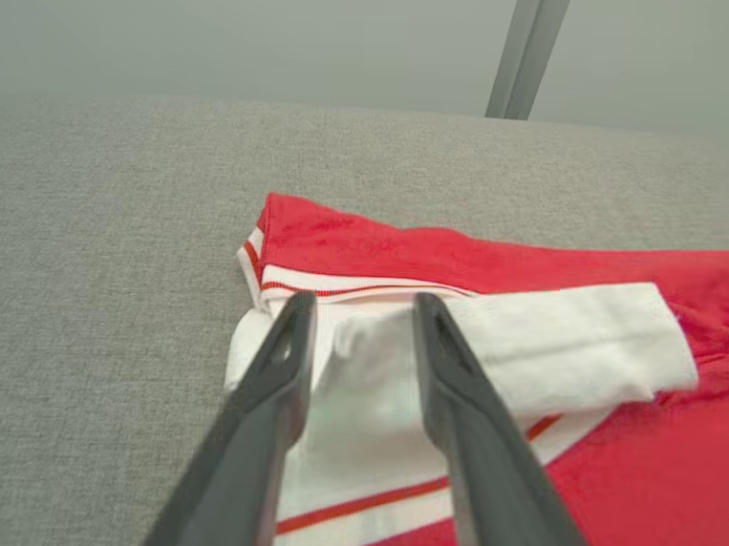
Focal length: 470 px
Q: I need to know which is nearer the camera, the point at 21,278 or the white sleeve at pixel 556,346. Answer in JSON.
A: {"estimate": "white sleeve at pixel 556,346"}
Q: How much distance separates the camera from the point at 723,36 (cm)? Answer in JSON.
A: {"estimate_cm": 66.7}
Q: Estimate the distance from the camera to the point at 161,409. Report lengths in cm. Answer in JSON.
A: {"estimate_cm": 15.9}
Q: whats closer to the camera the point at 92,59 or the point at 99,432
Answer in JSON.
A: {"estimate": "point at 99,432"}
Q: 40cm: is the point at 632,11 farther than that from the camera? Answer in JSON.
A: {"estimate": true}
